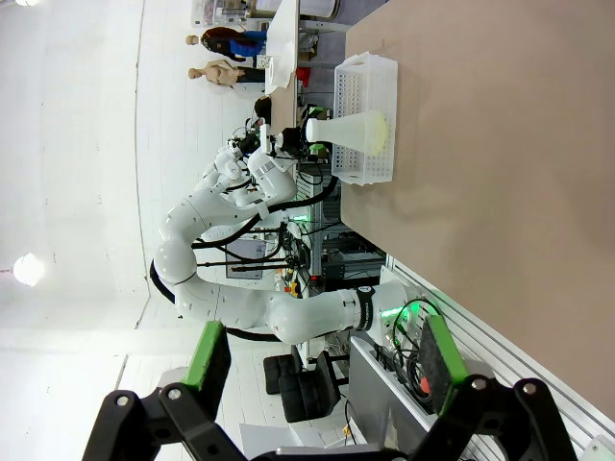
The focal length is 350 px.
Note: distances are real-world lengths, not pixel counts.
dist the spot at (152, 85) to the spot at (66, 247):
2234 millimetres
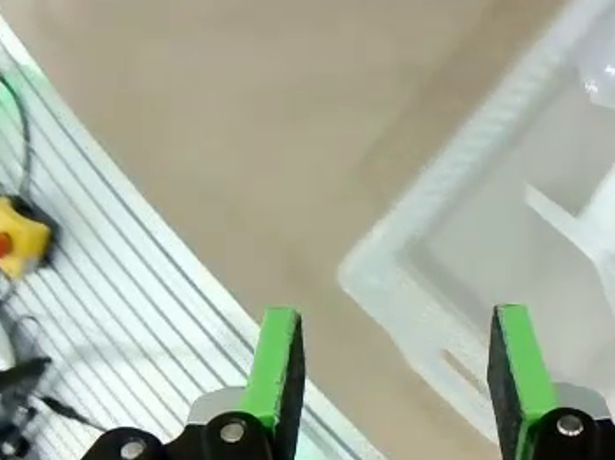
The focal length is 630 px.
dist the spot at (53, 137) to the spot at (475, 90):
558 millimetres
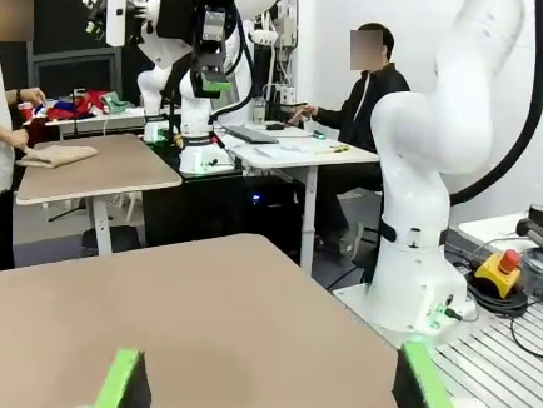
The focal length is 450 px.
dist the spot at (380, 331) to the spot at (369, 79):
1988 millimetres
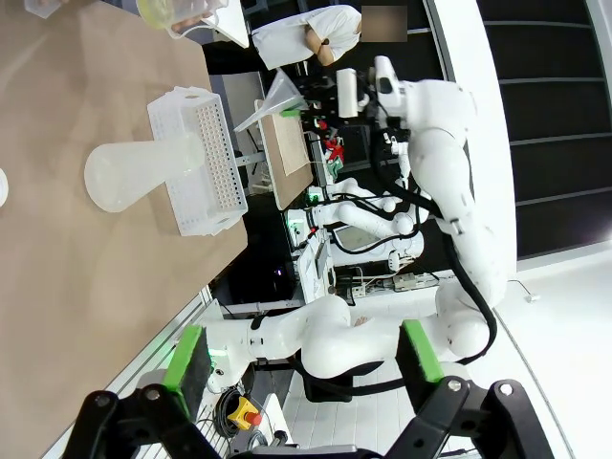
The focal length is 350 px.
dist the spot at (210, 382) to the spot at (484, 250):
726 millimetres
